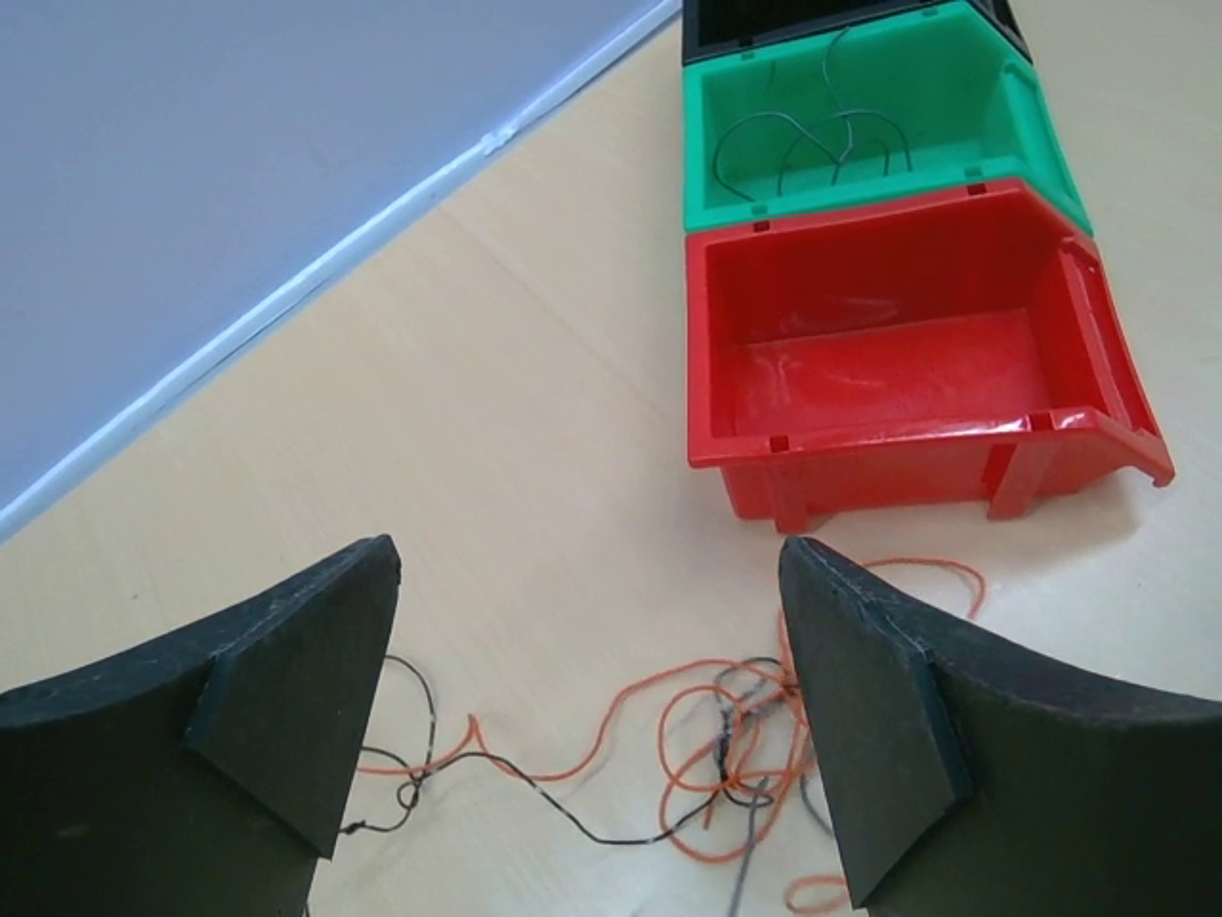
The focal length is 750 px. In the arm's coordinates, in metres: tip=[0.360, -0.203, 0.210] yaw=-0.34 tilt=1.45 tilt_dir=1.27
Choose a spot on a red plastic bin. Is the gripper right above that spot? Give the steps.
Red plastic bin: at (923, 348)
Going straight down, the gripper lands at: (735, 744)
Offset right in the image ≈ 0.109 m
Offset up in the image ≈ 0.177 m
Image right, in the arm's axes = (cos(yaw), sin(yaw)) = (cos(-0.34), sin(-0.34)) = (0.943, -0.333)
Image up, in the arm's axes = (-sin(yaw), cos(yaw)) = (0.333, 0.943)
Move = offset right × image right + offset up × image up = 0.109 × (0.943, -0.333) + 0.177 × (0.333, 0.943) = (0.162, 0.131) m
Target = tip + move = (0.360, -0.203) + (0.162, 0.131) = (0.522, -0.072) m
Length of the move = √(0.162² + 0.131²) = 0.208 m
Lined up (within 0.02 m)? 0.208 ≥ 0.02, so no
